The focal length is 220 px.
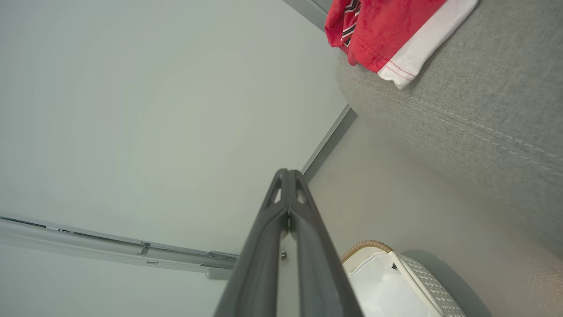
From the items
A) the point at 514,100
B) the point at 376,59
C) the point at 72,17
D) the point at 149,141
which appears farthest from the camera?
the point at 149,141

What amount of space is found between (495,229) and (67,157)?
107.5cm

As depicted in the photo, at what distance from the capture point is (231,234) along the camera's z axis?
3.067 feet

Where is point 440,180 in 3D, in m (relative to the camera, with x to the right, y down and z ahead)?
(0.367, 0.013, 0.490)

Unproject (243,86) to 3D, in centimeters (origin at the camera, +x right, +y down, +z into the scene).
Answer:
(-11.4, -25.9, 62.7)

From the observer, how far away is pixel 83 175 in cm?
66.4

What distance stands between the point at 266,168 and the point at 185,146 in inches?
11.10

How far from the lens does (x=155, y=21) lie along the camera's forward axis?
1.657 ft

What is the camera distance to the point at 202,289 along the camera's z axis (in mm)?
831

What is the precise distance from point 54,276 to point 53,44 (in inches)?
25.66

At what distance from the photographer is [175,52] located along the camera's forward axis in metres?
0.55

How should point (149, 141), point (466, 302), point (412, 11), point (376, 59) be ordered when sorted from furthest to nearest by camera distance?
point (149, 141) → point (466, 302) → point (376, 59) → point (412, 11)

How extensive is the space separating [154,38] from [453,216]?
0.81m

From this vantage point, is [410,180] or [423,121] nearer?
[423,121]

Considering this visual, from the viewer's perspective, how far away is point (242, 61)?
0.59 m

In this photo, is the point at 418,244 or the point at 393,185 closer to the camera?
the point at 418,244

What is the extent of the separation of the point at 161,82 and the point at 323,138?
52.6cm

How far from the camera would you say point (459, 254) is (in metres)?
0.41

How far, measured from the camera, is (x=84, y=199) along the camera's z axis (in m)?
0.71

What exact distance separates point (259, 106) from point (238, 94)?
72mm

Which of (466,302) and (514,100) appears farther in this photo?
(466,302)

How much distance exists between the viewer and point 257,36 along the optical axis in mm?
567

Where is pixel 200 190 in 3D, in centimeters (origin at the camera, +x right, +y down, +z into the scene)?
(-30.0, 5.6, 78.8)
